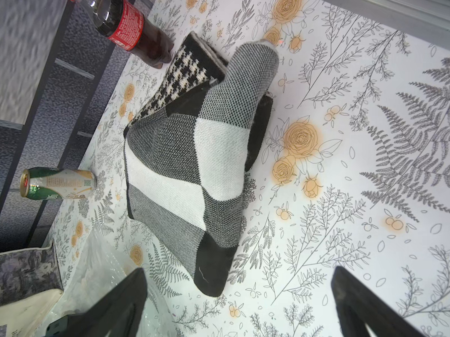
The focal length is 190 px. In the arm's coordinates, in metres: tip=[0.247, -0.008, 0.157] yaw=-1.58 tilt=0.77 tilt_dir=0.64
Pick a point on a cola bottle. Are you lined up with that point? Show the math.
Cola bottle: at (120, 22)
Going straight down, the gripper lands at: (302, 229)
Gap right in the image ≈ -0.239 m
Gap up in the image ≈ 0.284 m
Image right, in the arm's axes = (cos(yaw), sin(yaw)) = (cos(-1.58), sin(-1.58)) = (-0.009, -1.000)
Image up, in the arm's axes = (-sin(yaw), cos(yaw)) = (1.000, -0.009)
Move = gap right × image right + gap up × image up = -0.239 × (-0.009, -1.000) + 0.284 × (1.000, -0.009) = (0.286, 0.236) m
New position = tip + move = (0.247, -0.008) + (0.286, 0.236) = (0.533, 0.228) m
Length of the move = √(0.286² + 0.236²) = 0.371 m
Lined up (within 0.02 m)? 0.371 ≥ 0.02, so no
